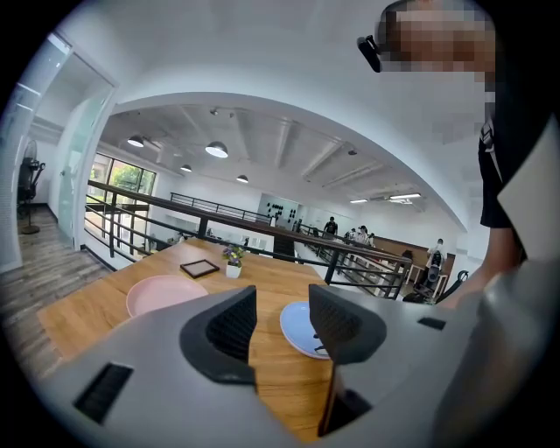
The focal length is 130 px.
The depth gap between the point at column 382, row 189 and the farther point at column 305, row 174 is 4.5 feet.
The depth gap between the point at column 255, row 269 and the farther point at column 283, row 136 is 9.5 feet.
The depth gap between the point at column 339, row 152 and the farther point at column 271, row 192 is 8.5 feet.
